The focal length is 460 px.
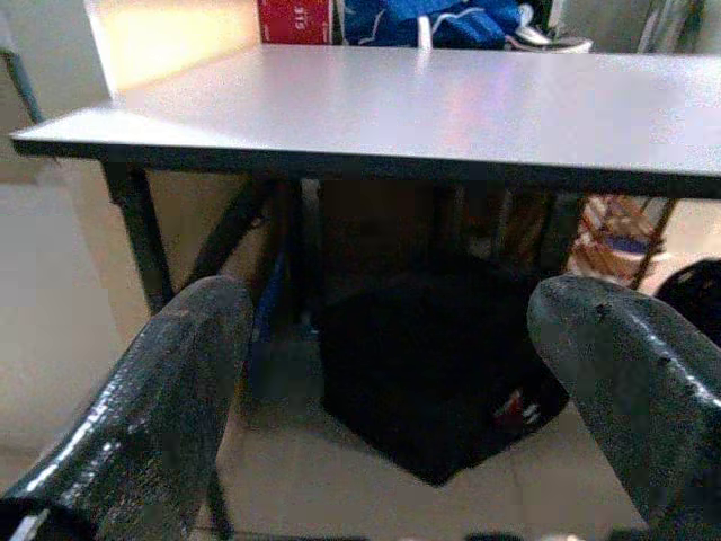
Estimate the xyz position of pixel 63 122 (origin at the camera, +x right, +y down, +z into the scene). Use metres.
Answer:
(-0.266, -0.129, 0.406)

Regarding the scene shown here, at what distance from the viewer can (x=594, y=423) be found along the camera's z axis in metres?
0.083

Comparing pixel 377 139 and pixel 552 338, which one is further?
pixel 377 139

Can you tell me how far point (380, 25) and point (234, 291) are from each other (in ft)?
3.156

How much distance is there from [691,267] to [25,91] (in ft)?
4.567

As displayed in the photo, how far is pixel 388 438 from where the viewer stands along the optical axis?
0.877 metres

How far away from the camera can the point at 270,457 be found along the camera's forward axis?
2.810ft

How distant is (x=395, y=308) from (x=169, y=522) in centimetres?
89.2

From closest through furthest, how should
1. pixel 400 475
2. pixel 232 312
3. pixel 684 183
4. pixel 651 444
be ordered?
pixel 651 444
pixel 232 312
pixel 684 183
pixel 400 475

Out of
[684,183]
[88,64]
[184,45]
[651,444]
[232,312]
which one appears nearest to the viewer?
[651,444]

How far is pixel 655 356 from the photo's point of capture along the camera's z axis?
0.067 metres

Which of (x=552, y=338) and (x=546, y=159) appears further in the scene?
(x=546, y=159)

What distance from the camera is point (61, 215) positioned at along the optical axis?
56.7 cm

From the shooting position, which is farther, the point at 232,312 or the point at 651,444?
the point at 232,312

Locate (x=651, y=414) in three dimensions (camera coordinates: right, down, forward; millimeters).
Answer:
(44, 22, 68)

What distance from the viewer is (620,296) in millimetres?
79

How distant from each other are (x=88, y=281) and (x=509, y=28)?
89.9cm

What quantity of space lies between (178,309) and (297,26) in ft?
3.290

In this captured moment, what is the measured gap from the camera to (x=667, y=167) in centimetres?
35.7

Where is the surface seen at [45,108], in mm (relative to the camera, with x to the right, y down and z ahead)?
(-339, -170, 488)

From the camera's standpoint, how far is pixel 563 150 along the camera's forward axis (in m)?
0.389

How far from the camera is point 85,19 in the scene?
0.433 meters

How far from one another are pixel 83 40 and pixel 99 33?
16 millimetres
